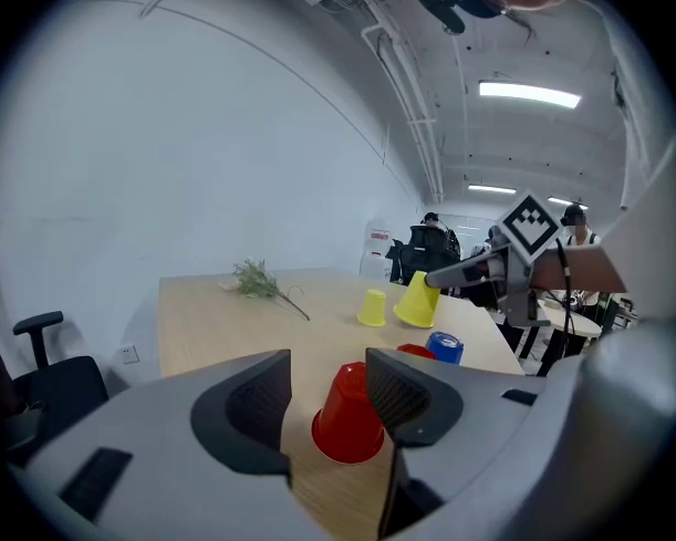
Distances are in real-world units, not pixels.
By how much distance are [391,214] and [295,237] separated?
1.923 meters

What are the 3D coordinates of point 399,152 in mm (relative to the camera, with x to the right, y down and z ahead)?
(1097, -2066, 2455)

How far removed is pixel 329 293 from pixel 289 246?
1.989 ft

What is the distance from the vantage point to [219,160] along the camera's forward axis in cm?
60.4

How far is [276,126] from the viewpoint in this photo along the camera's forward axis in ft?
2.547

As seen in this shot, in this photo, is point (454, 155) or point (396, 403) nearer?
point (396, 403)

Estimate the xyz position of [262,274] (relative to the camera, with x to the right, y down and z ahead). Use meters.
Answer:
(-0.236, 0.014, 0.495)

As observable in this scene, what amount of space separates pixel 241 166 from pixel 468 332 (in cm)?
117.0

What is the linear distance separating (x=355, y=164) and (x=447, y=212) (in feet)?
15.009

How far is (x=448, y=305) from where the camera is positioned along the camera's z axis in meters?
0.631

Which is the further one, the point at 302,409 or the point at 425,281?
the point at 425,281

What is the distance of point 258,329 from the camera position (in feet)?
1.002

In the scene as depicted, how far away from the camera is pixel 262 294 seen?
1.584 ft

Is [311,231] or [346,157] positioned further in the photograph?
[346,157]

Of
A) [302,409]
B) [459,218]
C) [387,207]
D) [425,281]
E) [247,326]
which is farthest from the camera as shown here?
[459,218]

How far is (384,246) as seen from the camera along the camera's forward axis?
1871 millimetres

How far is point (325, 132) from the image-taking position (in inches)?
43.28

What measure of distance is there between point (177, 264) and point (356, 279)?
0.902 meters

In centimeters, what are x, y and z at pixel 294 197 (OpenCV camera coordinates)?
(-28.4, -48.5, 102.7)

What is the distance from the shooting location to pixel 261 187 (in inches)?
32.50

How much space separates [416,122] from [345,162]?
57.29 inches

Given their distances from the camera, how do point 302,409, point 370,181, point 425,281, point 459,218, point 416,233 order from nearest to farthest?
point 302,409
point 425,281
point 416,233
point 370,181
point 459,218

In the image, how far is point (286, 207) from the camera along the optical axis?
38.91 inches
